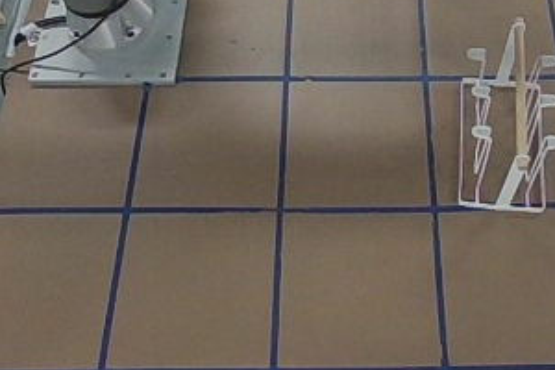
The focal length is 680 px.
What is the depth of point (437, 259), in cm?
102.4
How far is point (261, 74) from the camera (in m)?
1.186
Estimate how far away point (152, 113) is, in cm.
114.8
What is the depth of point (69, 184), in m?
1.087
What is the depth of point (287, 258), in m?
1.026
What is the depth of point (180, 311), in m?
0.988
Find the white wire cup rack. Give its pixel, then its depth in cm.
(500, 161), 108.5 cm
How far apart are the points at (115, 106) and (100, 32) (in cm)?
12.6
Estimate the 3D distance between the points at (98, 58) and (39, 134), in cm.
16.1
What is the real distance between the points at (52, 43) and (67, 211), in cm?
32.1
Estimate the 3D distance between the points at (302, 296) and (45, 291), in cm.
37.8
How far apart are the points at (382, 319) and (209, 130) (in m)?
0.416
